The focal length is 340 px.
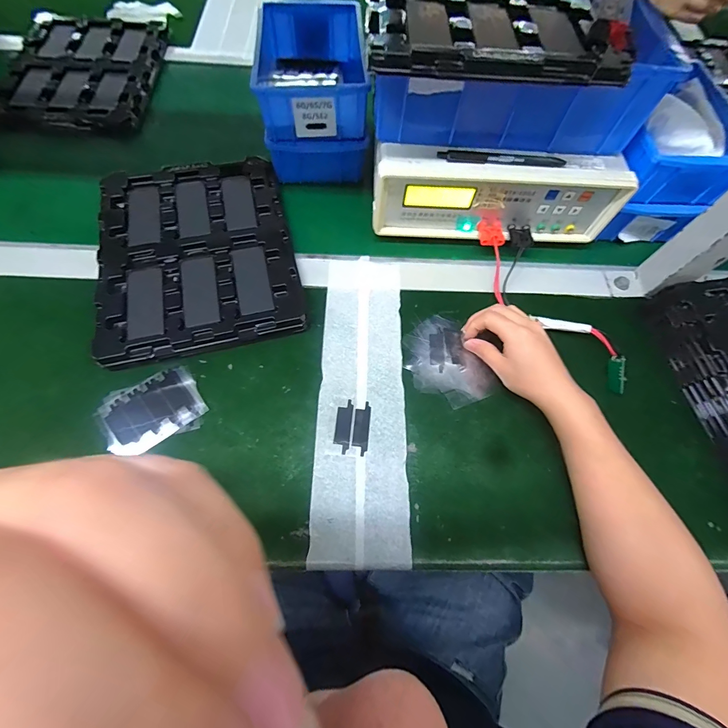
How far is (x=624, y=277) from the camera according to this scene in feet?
1.43

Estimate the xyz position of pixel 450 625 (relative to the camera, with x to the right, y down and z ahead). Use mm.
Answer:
(116, 349, 460)

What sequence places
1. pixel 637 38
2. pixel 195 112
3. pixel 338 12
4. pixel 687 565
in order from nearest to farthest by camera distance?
pixel 687 565 → pixel 637 38 → pixel 338 12 → pixel 195 112

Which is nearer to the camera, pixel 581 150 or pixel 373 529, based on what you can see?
pixel 373 529

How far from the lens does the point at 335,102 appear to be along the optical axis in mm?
397

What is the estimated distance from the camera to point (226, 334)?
368mm

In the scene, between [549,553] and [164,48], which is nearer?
[549,553]

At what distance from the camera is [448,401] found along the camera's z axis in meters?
0.37

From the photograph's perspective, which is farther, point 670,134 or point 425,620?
point 425,620

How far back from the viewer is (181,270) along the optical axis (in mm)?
401

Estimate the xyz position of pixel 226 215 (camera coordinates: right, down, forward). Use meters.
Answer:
(-0.175, -0.190, 0.439)

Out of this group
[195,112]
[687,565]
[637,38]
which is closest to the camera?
[687,565]

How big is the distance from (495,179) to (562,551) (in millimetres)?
379

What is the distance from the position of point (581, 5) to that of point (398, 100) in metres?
0.19

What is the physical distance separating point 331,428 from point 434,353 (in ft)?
0.47

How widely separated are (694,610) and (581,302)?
0.31m

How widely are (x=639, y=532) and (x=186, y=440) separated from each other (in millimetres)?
408

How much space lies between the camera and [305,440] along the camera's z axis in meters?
0.35

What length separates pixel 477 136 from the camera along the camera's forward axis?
37.3 cm

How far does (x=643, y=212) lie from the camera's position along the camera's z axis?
1.400 ft

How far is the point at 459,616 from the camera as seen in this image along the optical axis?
1.527 feet

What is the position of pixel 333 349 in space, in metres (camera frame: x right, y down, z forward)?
(-0.034, -0.017, 0.390)

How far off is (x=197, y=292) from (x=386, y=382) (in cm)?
23.6
